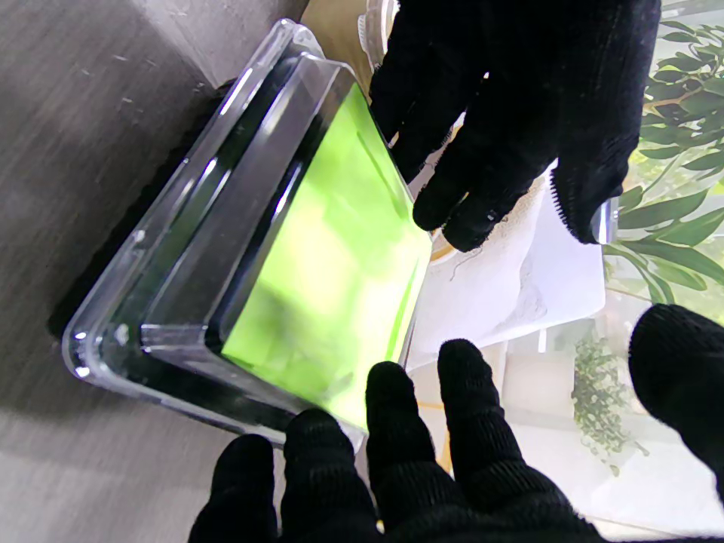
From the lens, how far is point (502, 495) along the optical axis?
89 mm

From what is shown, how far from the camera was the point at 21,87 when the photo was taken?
0.130 meters

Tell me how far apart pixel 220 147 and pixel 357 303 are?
83 mm

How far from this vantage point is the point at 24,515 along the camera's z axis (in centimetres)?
13.8

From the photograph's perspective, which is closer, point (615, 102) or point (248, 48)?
point (615, 102)

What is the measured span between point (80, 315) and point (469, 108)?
0.161 meters

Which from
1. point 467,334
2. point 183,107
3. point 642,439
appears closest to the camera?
point 183,107

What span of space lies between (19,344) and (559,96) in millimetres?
180

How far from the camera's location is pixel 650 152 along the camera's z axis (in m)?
0.396

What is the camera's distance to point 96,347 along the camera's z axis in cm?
12.5

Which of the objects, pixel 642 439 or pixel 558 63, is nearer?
pixel 558 63

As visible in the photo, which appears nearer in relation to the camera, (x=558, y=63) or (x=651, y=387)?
(x=651, y=387)

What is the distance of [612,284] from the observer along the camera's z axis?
361 mm

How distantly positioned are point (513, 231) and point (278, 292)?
0.346 m

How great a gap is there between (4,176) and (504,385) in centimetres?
37.8

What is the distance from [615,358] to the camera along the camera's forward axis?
33.8cm

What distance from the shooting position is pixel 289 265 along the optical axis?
0.486 ft

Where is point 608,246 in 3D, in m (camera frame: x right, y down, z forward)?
(0.238, -0.024, 0.375)

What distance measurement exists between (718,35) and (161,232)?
60.7 centimetres

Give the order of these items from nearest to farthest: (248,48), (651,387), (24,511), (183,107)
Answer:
(651,387) → (24,511) → (183,107) → (248,48)

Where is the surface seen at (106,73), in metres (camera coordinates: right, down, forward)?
(-0.090, -0.070, 0.153)

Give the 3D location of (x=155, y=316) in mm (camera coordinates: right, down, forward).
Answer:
(-61, 13, 129)

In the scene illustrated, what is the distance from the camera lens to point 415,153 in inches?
7.82
